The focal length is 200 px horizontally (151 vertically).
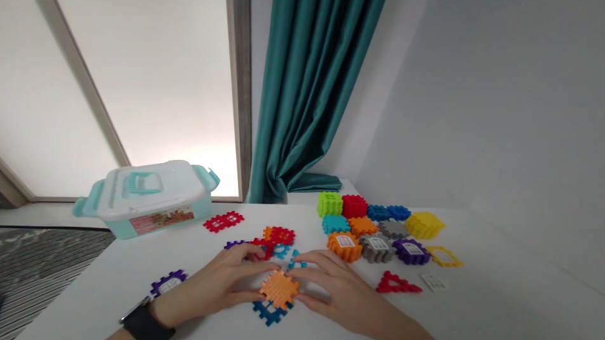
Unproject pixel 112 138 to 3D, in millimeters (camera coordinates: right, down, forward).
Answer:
(-1087, -236, 977)

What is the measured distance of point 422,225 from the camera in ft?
1.638

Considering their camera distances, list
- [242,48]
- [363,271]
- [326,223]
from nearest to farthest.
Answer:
[363,271], [326,223], [242,48]

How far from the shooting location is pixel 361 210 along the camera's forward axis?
52.1cm

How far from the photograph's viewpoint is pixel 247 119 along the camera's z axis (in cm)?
96.8

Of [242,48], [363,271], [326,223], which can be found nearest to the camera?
[363,271]

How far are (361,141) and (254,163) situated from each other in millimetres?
631

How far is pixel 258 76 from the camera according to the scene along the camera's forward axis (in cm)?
84.6

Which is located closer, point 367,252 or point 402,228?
point 367,252

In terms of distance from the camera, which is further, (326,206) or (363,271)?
(326,206)

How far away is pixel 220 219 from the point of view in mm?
473

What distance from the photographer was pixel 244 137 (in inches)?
40.40

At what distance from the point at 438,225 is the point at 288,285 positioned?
0.381 meters

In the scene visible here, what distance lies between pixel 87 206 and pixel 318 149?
87.6cm

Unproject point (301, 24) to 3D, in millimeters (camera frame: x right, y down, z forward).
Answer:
(-3, -645, 631)

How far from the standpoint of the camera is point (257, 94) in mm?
885

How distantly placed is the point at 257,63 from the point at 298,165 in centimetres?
67.9

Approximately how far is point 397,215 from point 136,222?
623 millimetres

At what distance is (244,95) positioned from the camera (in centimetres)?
88.5

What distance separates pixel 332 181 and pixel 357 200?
621 millimetres

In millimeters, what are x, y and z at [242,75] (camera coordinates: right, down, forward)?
(-269, -564, 827)

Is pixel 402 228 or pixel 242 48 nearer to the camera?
pixel 402 228

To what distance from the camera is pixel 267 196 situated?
4.075ft
